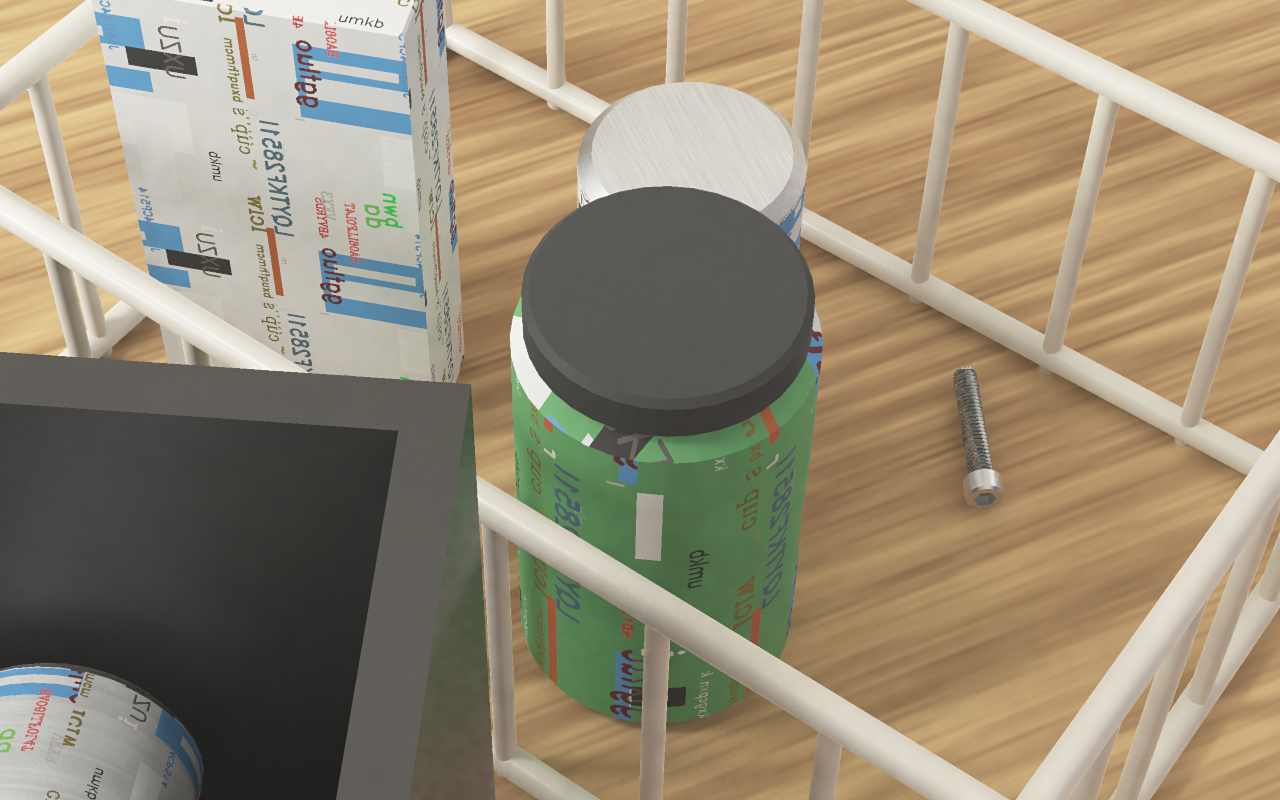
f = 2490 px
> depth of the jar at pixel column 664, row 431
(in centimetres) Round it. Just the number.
63
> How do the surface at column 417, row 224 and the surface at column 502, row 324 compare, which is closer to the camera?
surface at column 417, row 224
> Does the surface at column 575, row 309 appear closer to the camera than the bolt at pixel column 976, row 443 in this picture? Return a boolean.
true
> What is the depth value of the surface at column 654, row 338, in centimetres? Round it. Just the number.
63
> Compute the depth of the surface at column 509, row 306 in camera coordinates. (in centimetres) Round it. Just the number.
84
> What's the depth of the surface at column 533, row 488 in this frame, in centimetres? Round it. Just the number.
67
